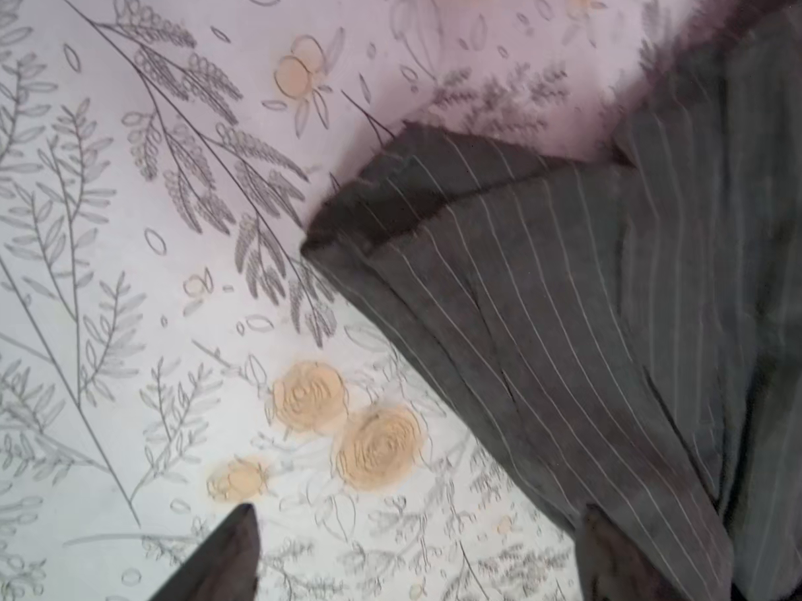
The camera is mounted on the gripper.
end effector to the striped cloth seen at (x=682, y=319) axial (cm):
13
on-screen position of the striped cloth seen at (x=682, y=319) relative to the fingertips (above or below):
above
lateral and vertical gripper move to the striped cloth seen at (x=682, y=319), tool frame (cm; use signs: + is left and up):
(-13, -3)
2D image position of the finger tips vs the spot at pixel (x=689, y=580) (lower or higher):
higher
